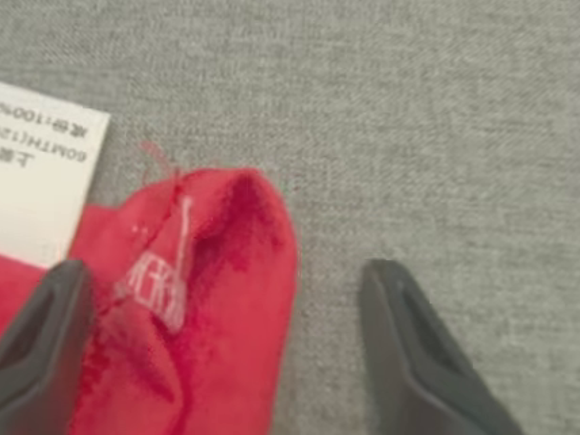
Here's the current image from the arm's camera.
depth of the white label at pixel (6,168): 101mm
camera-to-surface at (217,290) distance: 100mm
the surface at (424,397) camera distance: 81mm
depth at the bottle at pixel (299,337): Not in frame
